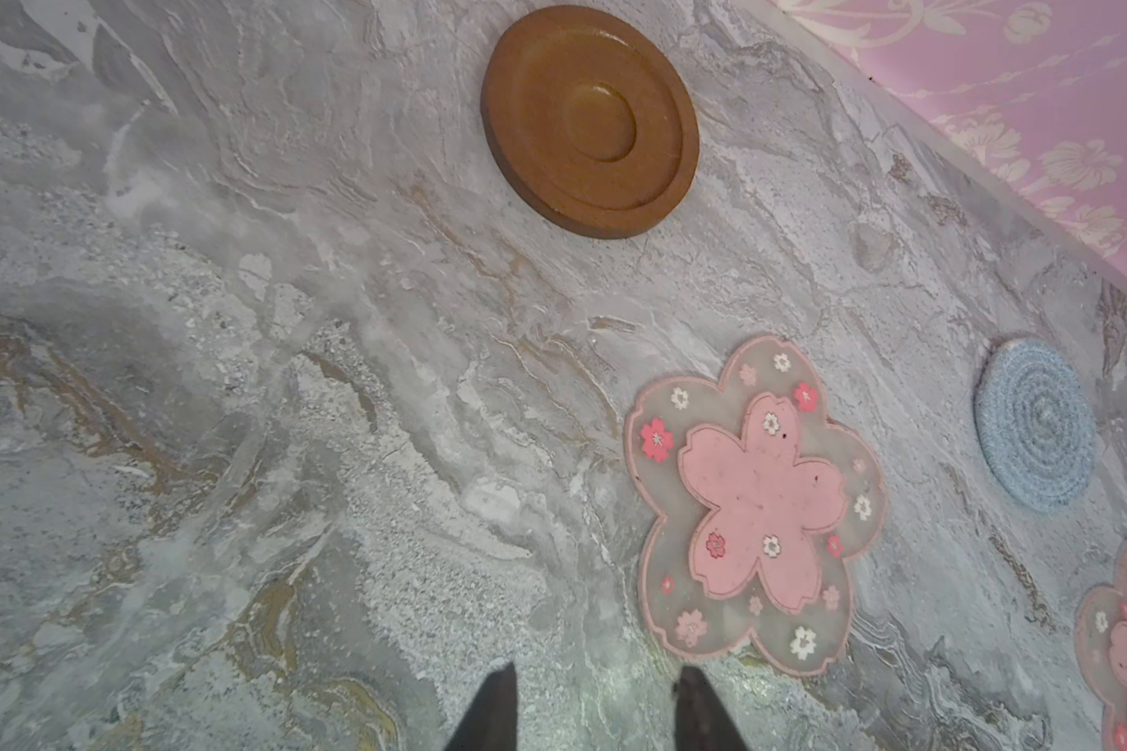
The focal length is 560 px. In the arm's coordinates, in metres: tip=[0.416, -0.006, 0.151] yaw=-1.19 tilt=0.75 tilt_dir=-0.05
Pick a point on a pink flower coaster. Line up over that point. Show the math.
Pink flower coaster: pixel (754, 503)
Where the gripper would land: (464, 589)
Offset right in the image ≈ 0.139 m
Offset up in the image ≈ 0.030 m
Image right, in the arm's axes = (cos(yaw), sin(yaw)) = (cos(-1.19), sin(-1.19)) = (0.372, -0.928)
Image up, in the arm's axes = (-sin(yaw), cos(yaw)) = (0.928, 0.372)
Move = offset right × image right + offset up × image up = 0.139 × (0.372, -0.928) + 0.030 × (0.928, 0.372) = (0.080, -0.118) m
Target = tip + move = (0.416, -0.006) + (0.080, -0.118) = (0.496, -0.124) m
Distance to move = √(0.080² + (-0.118)²) = 0.143 m
Lined up before moving (within 0.02 m)? 0.143 ≥ 0.02, so no
